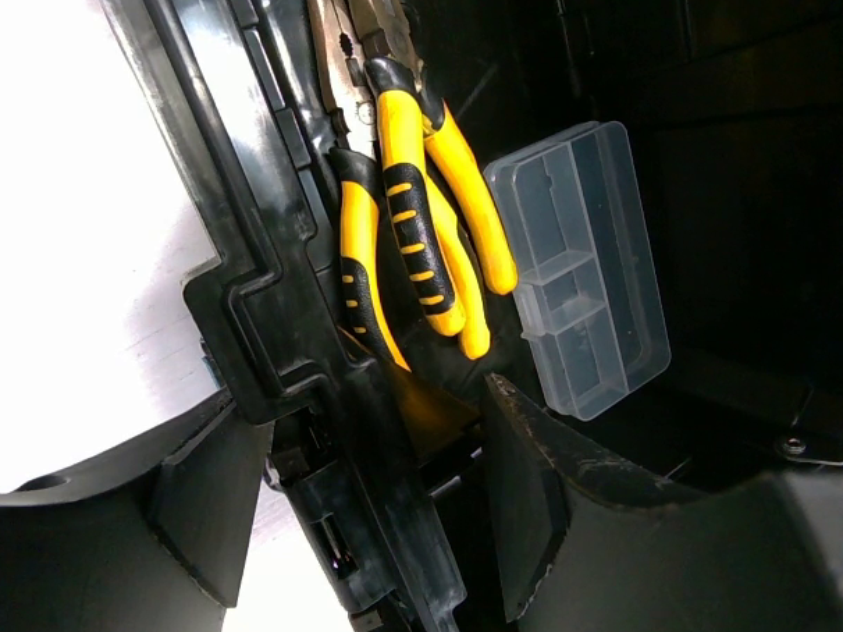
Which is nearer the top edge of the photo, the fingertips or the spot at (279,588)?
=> The fingertips are closer to the top edge than the spot at (279,588).
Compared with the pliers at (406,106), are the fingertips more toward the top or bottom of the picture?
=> The fingertips are closer to the bottom edge than the pliers at (406,106).
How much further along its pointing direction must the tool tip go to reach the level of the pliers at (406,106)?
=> Looks like 8.3 centimetres.
